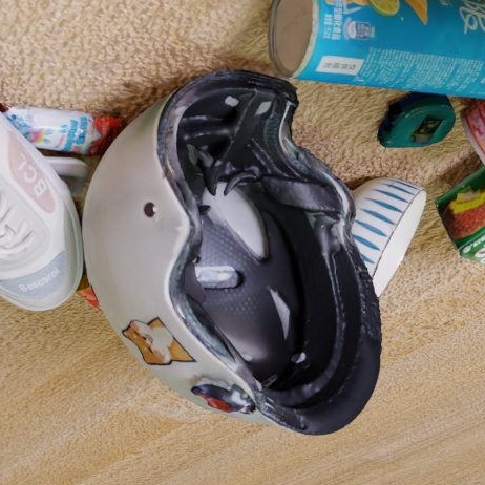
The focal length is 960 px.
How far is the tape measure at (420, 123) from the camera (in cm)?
77.0
